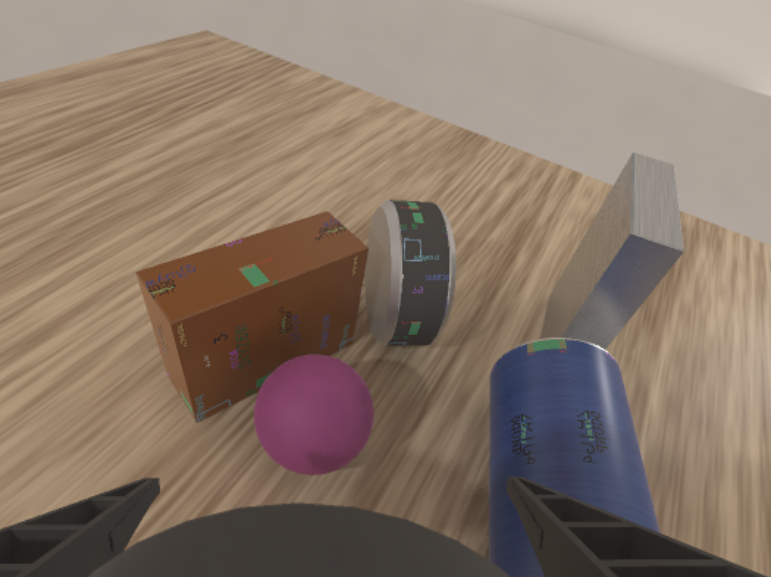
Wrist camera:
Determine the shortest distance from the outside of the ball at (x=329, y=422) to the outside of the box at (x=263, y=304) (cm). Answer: 1.4
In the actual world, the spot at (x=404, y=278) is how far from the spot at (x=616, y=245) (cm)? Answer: 10.2
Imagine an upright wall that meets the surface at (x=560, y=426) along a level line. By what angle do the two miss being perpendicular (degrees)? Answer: 26
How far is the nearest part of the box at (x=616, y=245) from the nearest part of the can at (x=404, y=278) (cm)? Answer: 6.4
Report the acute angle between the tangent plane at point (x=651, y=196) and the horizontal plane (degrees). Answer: 0
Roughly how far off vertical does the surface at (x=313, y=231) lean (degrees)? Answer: 90
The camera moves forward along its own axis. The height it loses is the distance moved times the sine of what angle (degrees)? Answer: 42
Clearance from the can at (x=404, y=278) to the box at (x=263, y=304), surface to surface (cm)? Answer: 1.2
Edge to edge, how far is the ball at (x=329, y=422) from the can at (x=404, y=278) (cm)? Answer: 3.4
